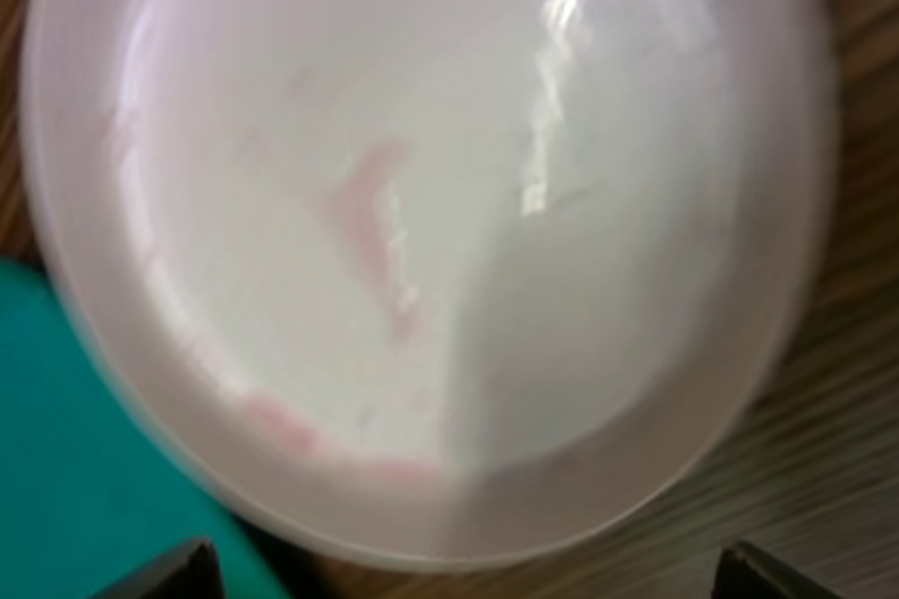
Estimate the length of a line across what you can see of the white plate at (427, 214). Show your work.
True span ≈ 18.5 cm
Edges: (57, 278), (805, 278)
Span in the image = 805 - 57 = 748 px
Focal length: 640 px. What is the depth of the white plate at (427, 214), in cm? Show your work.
Distance from the camera = focal length * true span / span in the image = 640 * 18.5 / 748 = 15.8 cm
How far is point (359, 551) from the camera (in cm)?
16.7
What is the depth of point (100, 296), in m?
0.171
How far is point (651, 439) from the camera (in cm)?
15.5
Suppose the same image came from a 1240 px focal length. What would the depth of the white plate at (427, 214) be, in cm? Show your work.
Distance from the camera = focal length * true span / span in the image = 1240 * 18.5 / 748 = 30.7 cm
